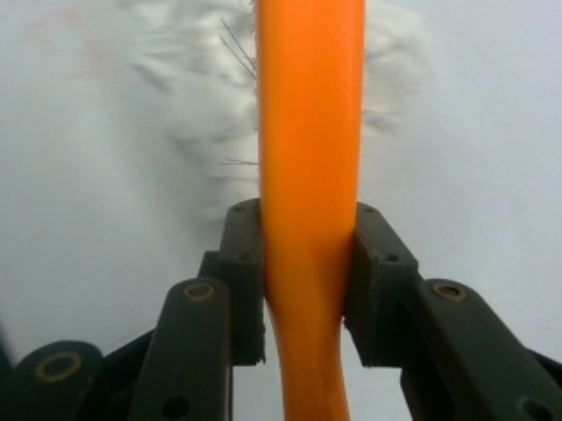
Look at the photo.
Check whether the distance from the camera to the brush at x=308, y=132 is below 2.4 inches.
no
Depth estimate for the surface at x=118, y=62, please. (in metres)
0.22 metres
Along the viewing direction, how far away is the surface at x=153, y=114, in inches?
9 inches
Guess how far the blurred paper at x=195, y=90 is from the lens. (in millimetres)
225 millimetres
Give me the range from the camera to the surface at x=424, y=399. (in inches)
3 inches
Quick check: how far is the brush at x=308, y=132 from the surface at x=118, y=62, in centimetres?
19 centimetres
